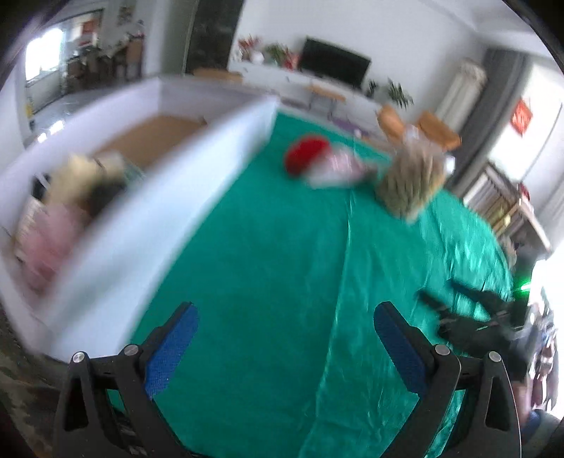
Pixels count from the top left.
the spot at 418,136 depth estimate:
29 centimeters.
the spot at 163,303 depth estimate:
17 centimeters.
the spot at 357,313 depth estimate:
22 centimeters.
the spot at 185,152 depth estimate:
16 centimeters.
the spot at 343,159 depth estimate:
30 centimeters.
the spot at 416,341 depth estimate:
7 centimeters.
Distance (the spot at 157,278, the spot at 418,136):
43 centimeters.
